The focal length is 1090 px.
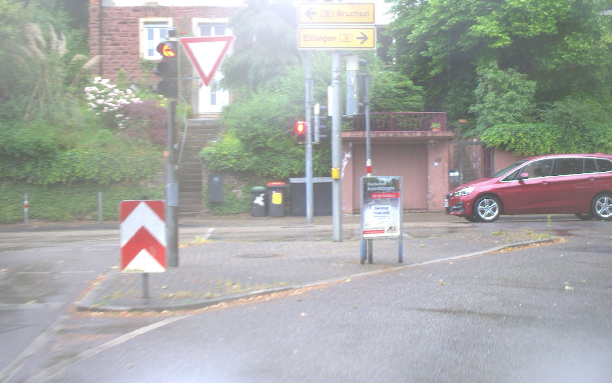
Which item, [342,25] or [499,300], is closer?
[499,300]

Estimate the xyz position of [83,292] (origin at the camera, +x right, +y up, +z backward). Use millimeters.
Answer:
(-2333, -1103, -11569)

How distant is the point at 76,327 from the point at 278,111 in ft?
74.4

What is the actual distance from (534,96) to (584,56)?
7.83 ft

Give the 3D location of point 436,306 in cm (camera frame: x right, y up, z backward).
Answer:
(138, -123, -1133)

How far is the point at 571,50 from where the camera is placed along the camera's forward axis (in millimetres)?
34985

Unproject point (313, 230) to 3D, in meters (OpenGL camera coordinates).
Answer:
(0.10, -0.45, -11.70)

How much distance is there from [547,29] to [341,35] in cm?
1657

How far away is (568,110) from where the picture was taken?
33364mm

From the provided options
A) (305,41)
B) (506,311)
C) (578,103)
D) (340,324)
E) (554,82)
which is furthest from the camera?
(554,82)

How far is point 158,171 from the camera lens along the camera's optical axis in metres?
33.4

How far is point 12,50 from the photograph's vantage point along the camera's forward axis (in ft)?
111

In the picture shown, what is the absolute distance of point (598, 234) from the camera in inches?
809

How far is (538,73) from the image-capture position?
1643 inches

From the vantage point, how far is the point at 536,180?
25.5m

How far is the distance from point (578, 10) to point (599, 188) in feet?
35.3

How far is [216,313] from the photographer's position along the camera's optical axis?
37.6 feet

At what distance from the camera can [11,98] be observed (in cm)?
3530

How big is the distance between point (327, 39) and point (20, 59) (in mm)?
19230

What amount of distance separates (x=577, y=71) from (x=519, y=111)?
380 centimetres

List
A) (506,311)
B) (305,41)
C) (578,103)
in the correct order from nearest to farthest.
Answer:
1. (506,311)
2. (305,41)
3. (578,103)

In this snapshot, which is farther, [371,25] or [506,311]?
[371,25]

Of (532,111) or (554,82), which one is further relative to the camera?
(554,82)
